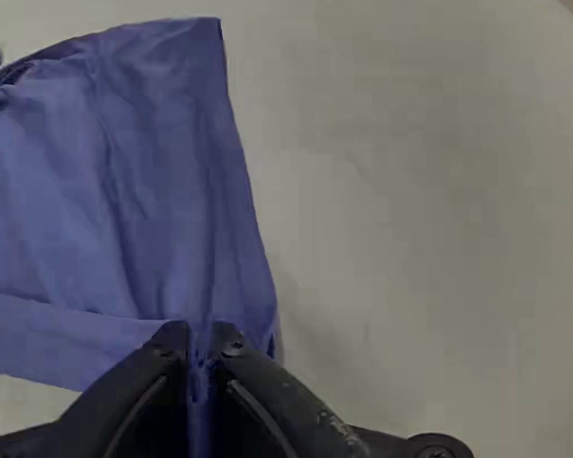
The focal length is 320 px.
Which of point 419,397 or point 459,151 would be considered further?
point 459,151

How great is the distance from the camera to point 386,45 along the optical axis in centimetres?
27.5

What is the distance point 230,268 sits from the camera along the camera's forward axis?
165mm

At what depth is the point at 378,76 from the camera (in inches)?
9.99

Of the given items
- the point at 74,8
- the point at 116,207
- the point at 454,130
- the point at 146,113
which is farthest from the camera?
the point at 74,8

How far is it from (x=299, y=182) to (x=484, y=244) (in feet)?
0.442

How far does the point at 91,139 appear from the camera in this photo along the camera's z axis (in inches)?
7.29

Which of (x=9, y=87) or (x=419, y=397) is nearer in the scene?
(x=419, y=397)

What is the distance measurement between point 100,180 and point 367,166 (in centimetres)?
17.5

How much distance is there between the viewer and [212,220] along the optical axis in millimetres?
173

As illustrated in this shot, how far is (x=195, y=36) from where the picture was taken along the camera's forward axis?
238mm

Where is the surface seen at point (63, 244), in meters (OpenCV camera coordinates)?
(-0.129, 0.013, 0.159)

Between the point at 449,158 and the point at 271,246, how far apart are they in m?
0.150

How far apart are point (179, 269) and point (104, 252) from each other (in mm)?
45

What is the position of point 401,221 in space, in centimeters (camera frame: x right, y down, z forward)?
(7.3, -0.3, 20.1)

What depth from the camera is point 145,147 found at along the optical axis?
7.36 inches

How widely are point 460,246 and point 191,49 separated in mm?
249

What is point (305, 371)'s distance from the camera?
6.44 inches

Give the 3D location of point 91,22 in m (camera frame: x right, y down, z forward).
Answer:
(-0.220, -0.244, 0.276)

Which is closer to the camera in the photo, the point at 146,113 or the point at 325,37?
the point at 146,113

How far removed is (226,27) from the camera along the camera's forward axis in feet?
0.893

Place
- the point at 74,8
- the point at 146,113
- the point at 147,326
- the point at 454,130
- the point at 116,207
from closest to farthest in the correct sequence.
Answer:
the point at 147,326 < the point at 116,207 < the point at 146,113 < the point at 454,130 < the point at 74,8

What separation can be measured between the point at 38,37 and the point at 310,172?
379mm
